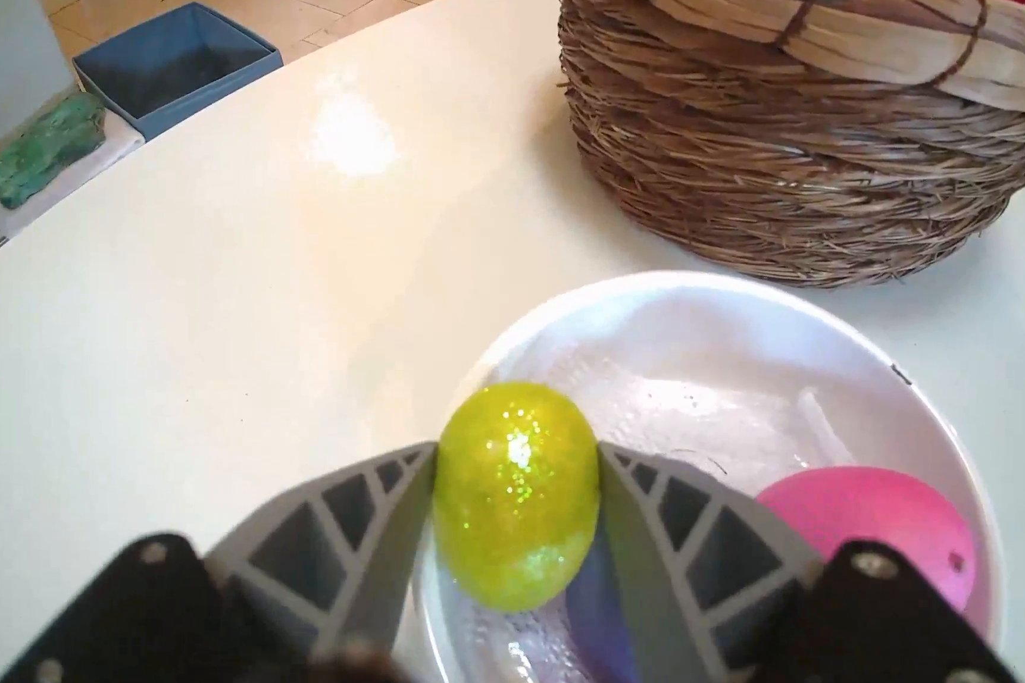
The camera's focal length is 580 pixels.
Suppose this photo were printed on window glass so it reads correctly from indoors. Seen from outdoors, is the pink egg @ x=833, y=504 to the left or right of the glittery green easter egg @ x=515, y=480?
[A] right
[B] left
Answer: B
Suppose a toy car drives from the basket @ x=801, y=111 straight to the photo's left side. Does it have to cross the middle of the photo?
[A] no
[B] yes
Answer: B
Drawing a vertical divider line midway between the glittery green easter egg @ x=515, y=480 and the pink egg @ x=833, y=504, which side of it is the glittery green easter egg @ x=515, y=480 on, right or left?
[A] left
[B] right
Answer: A
